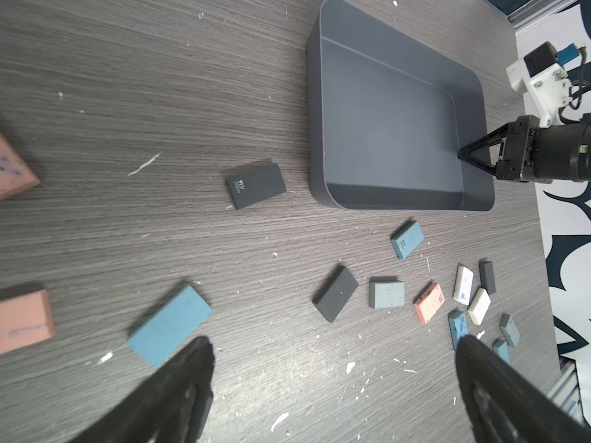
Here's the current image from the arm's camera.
Coming at the black eraser at [256, 185] from the side nearest the gripper: is that from the left or right in the image?
a: right b: left
a

Swiping the black eraser at [256, 185] away from the gripper: right or left, from the camera's view?
a: left b: right
a

Comparing closeness to the camera, which of these claims is a mistake: the salmon eraser at [428, 302] is nearer or the black eraser at [256, 185] is nearer?
a: the black eraser is nearer b: the salmon eraser is nearer
b

Would swinging the camera right bring the salmon eraser at [428, 302] closer to the middle of the image?
a: no b: yes
b

In a nearest-first ordering of the salmon eraser at [428, 302] and the blue eraser at [170, 329] by distance from the camera, would placing the blue eraser at [170, 329] second be correct or wrong?
a: wrong b: correct
a

